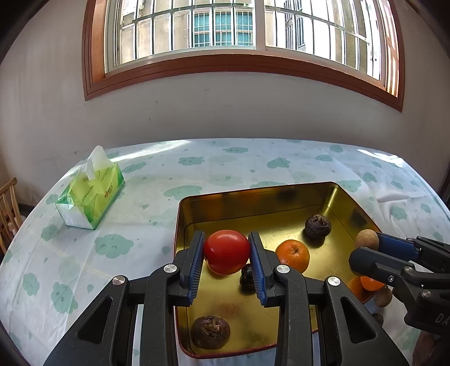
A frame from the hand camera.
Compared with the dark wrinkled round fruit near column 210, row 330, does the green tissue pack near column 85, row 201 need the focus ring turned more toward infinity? Yes.
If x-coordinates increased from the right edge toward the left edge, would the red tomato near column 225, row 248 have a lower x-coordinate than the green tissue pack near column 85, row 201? Yes.
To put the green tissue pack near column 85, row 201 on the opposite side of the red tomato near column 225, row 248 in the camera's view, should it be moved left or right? Right.
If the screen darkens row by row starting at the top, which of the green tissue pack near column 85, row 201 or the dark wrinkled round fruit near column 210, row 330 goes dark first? The green tissue pack.
